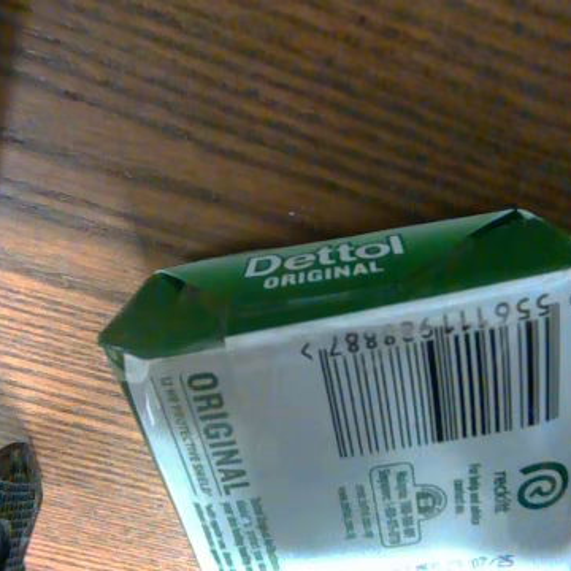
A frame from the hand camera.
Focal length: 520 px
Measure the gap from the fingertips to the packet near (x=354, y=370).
1.9 in.
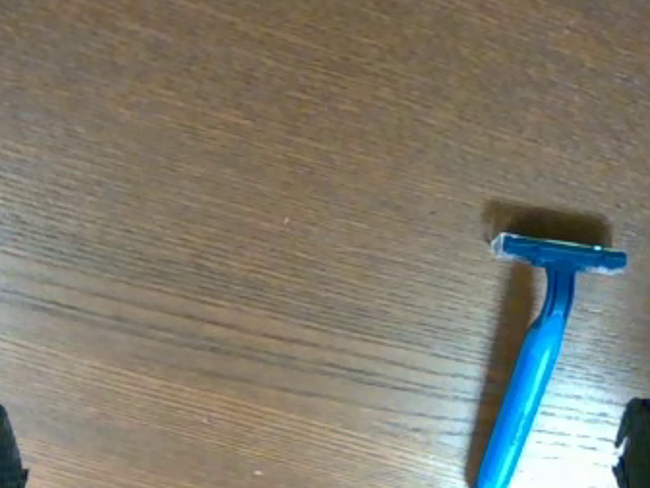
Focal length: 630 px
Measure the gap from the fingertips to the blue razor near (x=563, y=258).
5.3 in.
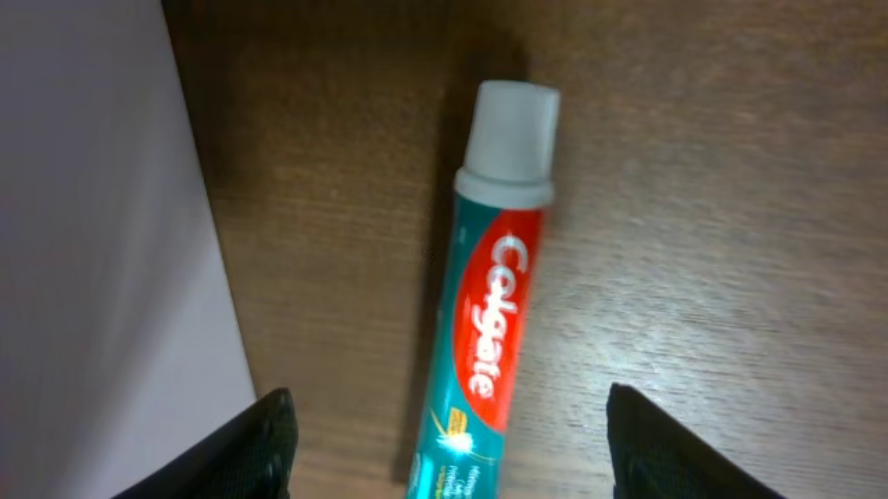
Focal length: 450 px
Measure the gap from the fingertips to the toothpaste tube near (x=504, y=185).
2.0 in.
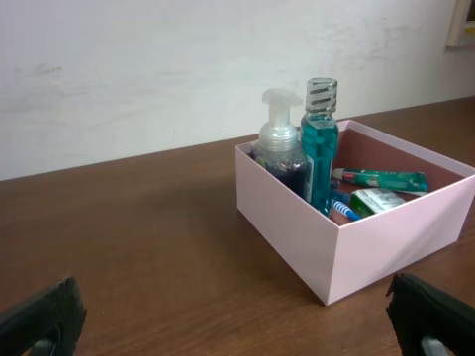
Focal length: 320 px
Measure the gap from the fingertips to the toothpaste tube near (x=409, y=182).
14.4 in.
